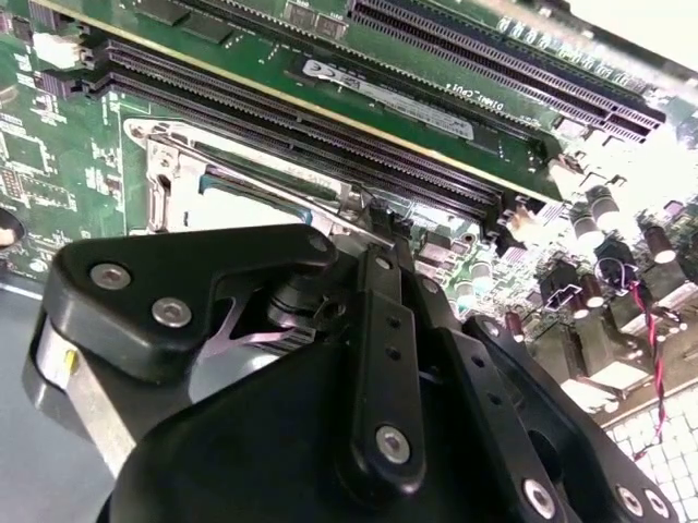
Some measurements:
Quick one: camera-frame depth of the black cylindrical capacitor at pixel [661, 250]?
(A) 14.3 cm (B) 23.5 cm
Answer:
(A) 14.3 cm
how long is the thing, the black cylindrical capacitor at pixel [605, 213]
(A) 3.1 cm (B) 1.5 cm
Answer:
(B) 1.5 cm
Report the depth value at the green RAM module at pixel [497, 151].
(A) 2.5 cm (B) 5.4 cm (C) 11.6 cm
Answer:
(C) 11.6 cm
